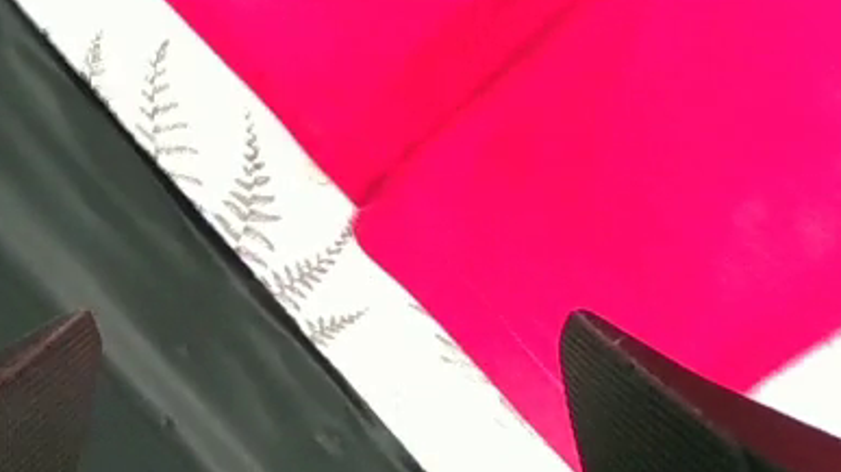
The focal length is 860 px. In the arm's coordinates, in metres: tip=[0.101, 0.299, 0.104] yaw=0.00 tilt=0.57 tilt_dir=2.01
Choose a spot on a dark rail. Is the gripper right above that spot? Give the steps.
Dark rail: pixel (168, 368)
Where the gripper would land: (417, 182)
Error right in the picture ≈ -0.081 m
Error up in the picture ≈ -0.073 m
Picture right, in the arm's axes = (cos(yaw), sin(yaw)) = (cos(0.00), sin(0.00)) = (1.000, 0.000)
Picture up, in the arm's axes = (-sin(yaw), cos(yaw)) = (0.000, 1.000)
Move = error right × picture right + error up × picture up = -0.081 × (1.000, 0.000) + (-0.073) × (0.000, 1.000) = (-0.081, -0.073) m
Goal = tip + move = (0.101, 0.299) + (-0.081, -0.073) = (0.020, 0.226) m
Length of the move = √((-0.081)² + (-0.073)²) = 0.109 m
Lined up (within 0.02 m)? 0.109 ≥ 0.02, so no
